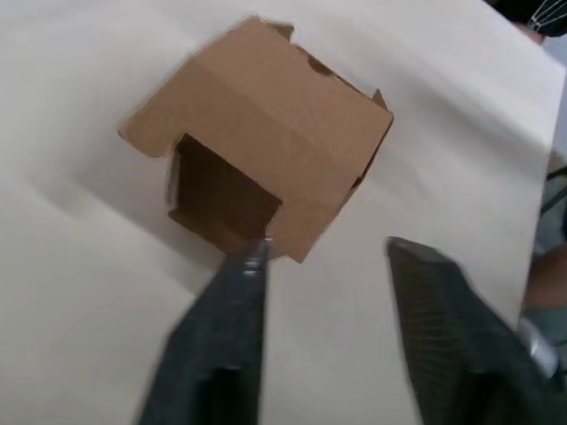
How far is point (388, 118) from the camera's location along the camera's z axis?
0.170m

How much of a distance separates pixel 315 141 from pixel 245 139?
2.6 centimetres

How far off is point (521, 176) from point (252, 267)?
328mm

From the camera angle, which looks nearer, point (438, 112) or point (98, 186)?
point (98, 186)

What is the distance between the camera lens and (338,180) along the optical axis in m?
0.142

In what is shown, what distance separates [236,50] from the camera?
15.3 centimetres

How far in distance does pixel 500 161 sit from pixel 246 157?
0.275 m

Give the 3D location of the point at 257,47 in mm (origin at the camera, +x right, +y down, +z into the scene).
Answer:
(-10, -67, 160)

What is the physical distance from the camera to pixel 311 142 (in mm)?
144

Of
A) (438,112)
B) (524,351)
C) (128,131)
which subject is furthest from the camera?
(438,112)

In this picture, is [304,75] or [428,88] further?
[428,88]

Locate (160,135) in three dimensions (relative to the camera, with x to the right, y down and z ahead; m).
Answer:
(-0.042, -0.026, 0.134)

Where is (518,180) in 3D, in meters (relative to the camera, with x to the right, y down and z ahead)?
(0.197, -0.027, 0.321)

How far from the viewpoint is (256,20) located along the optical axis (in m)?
0.170

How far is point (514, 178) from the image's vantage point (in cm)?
32.0

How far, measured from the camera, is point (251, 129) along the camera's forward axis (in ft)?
0.459

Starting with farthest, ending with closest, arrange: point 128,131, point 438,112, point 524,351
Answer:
point 438,112 → point 128,131 → point 524,351

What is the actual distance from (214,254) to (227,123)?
5.7cm

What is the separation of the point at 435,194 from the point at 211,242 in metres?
0.168

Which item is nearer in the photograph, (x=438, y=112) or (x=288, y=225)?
(x=288, y=225)

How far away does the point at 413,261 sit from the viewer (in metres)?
0.080

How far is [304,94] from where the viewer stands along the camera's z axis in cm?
15.7
